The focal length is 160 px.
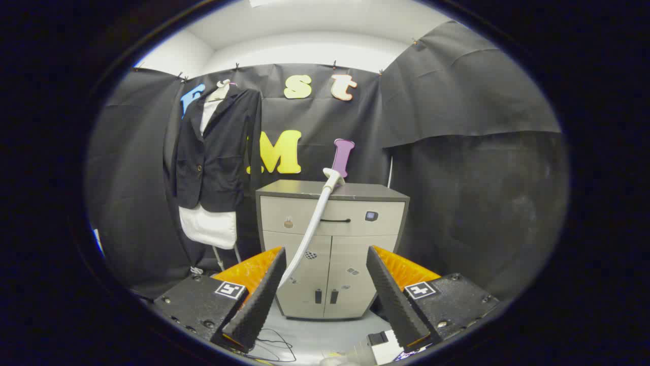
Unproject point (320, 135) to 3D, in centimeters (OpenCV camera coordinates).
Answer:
(-6.2, -36.7, 101.5)

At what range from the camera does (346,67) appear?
36.33 inches

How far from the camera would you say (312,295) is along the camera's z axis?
23.81 inches

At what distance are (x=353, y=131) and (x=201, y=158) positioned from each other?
0.897 meters

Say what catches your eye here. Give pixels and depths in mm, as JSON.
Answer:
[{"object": "white shirt", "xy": [209, 226], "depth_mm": 533}]

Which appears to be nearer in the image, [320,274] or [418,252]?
[320,274]

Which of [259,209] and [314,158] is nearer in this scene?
[259,209]

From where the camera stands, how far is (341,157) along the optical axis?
1.051m

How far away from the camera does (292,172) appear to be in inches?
41.11

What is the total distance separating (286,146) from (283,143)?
3.5cm

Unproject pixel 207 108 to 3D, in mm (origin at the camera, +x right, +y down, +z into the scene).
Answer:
(-571, -417, 512)

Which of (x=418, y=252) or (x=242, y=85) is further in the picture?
(x=242, y=85)

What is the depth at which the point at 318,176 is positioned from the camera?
3.481 feet

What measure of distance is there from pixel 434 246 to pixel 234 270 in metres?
0.780

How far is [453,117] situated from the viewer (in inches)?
16.60

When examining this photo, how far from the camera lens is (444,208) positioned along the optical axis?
0.565 m

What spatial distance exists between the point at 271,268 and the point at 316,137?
1.009m

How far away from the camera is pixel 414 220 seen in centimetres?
77.4
